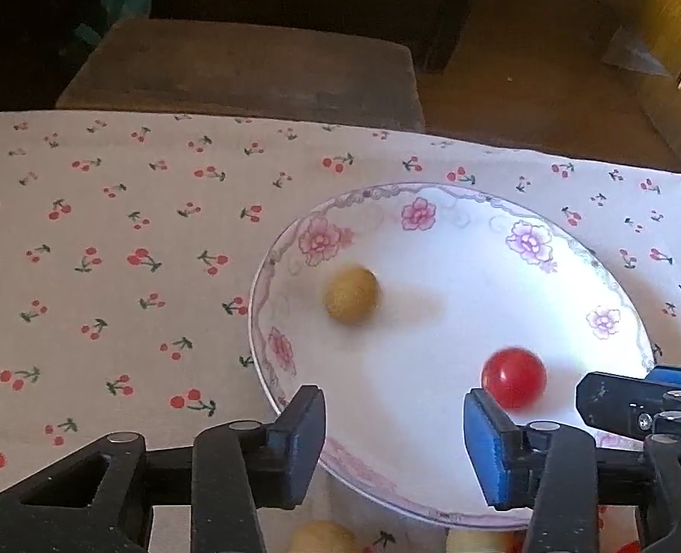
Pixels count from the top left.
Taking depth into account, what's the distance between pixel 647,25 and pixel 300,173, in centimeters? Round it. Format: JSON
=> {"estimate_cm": 107}
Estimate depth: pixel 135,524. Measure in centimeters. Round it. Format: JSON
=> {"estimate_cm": 8}
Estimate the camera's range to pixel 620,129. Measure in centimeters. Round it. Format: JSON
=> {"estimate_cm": 98}
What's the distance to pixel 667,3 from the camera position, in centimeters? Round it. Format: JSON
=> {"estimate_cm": 92}
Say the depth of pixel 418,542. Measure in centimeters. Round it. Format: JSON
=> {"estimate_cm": 20}
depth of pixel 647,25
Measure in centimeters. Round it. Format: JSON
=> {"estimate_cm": 100}
